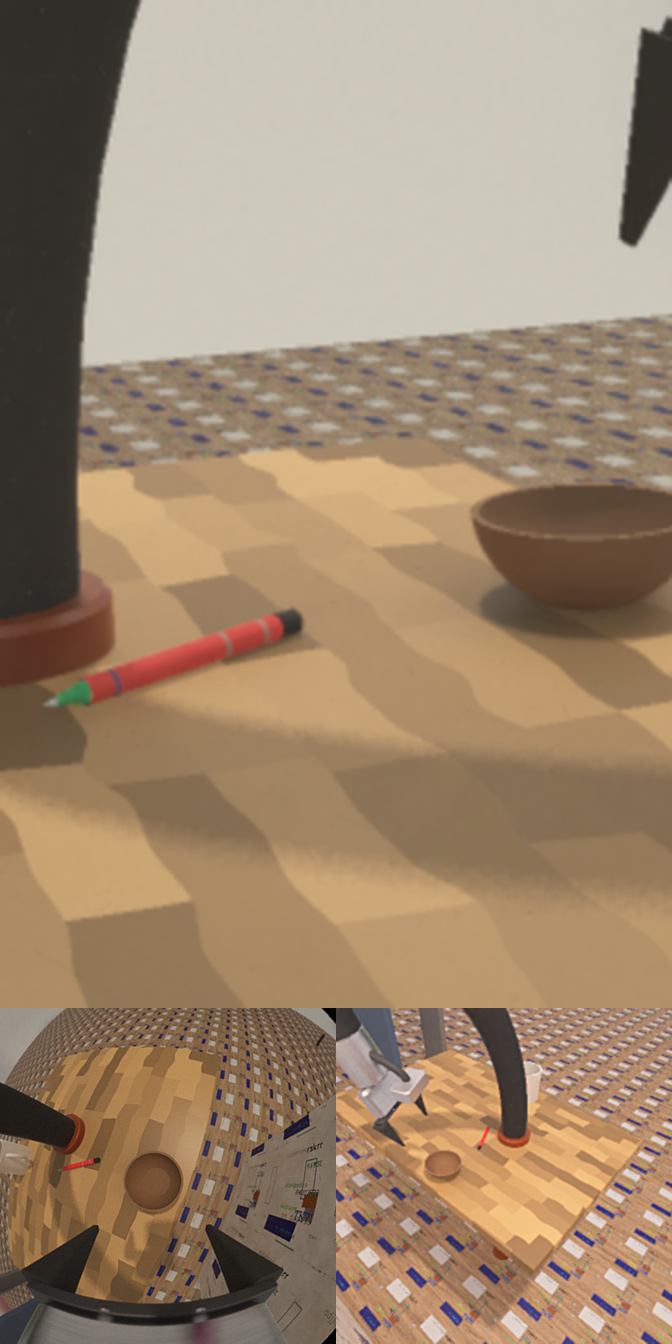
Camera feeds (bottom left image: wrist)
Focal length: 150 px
I'd like the distance from the camera to the surface at 105,1102. I need it in millimeters. A rough figure will do. Don't use digits. -> two hundred sixty-one millimetres
the depth at the mug at 11,1162, in millimeters? A rough figure will do. Don't use digits. -> two hundred sixteen millimetres
At what distance from the camera does the bowl at 153,1181 appear, in millimeters? A rough figure will do. Don't use digits. -> two hundred thirty-four millimetres
What is the distance between the camera and the surface at 70,1069, in millimeters? A rough figure will do. Don't use digits. -> two hundred ninety millimetres
Which one is more distant from the lens: the surface at 115,1045 or the pen at 80,1164? -> the surface at 115,1045
